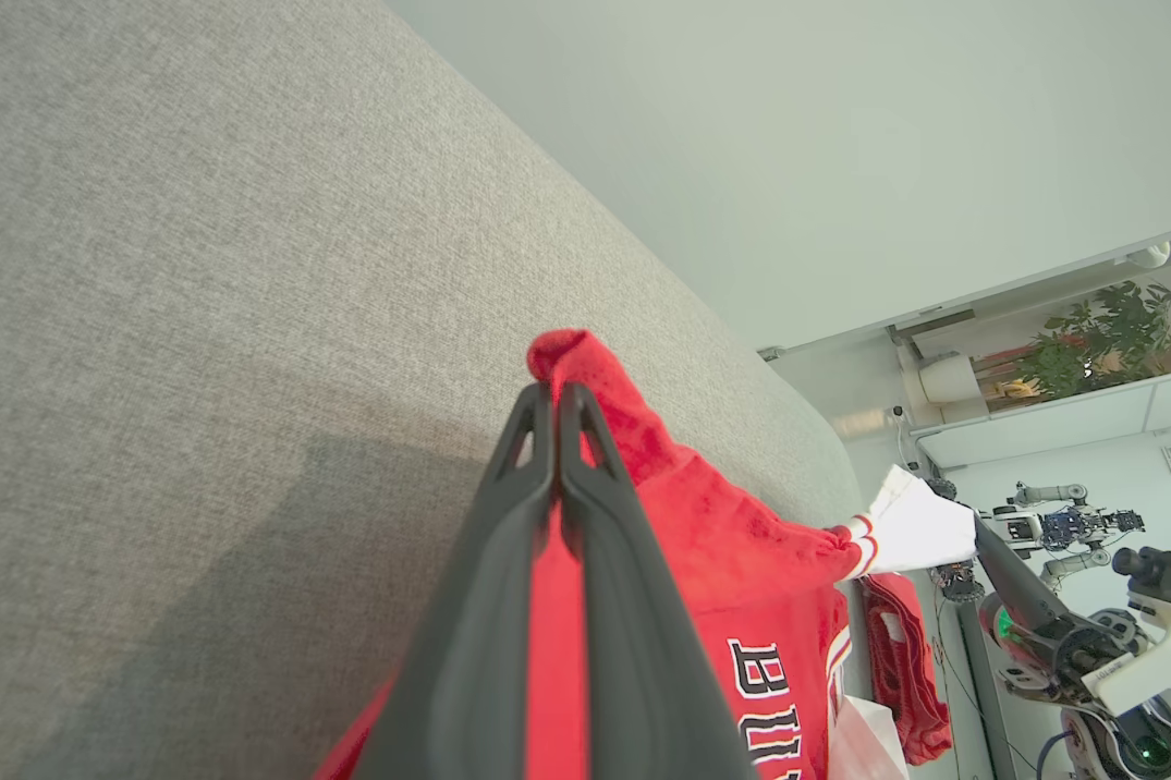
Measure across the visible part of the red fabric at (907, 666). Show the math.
Real size: about 4.6 cm
Endpoints: (873, 675), (932, 660)
Size in pixels = sqrt((932 - 873)^2 + (675 - 660)^2) = 61 px
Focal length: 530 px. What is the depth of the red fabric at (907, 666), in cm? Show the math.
Distance = focal length * real size / size in pixels = 530 * 4.6 / 61 = 40.0 cm
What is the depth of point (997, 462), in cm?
278.2
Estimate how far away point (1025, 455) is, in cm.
270.4
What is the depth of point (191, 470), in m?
0.124
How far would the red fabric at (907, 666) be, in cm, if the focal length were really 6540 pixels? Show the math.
Distance = focal length * real size / size in pixels = 6540 * 4.6 / 61 = 493.2 cm
